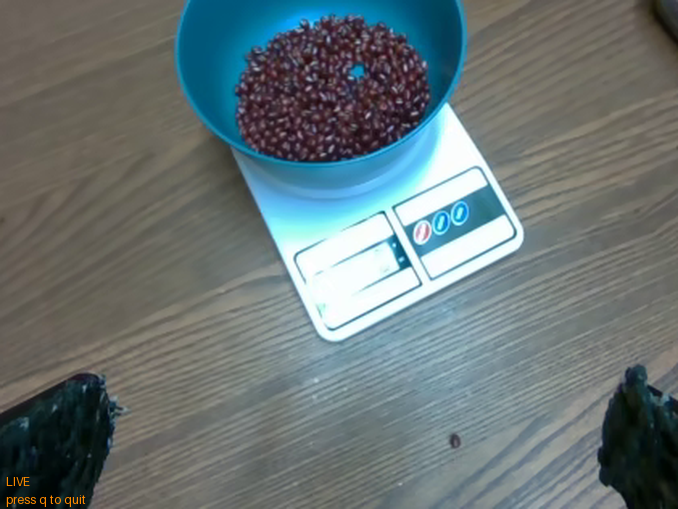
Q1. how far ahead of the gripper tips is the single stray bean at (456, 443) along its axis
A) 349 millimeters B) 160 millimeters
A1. B)

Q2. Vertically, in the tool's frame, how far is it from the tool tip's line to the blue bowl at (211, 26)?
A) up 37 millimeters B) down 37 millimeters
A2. A)

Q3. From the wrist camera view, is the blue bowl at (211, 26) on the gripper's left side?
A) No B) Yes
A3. B)

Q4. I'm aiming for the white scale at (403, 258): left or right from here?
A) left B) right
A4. B)

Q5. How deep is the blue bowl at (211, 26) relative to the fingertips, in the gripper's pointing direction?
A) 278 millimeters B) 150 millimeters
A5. A)

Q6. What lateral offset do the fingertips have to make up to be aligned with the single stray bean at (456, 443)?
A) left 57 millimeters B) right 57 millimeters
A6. B)

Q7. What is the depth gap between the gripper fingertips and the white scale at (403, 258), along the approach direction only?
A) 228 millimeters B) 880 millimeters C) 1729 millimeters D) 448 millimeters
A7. A)

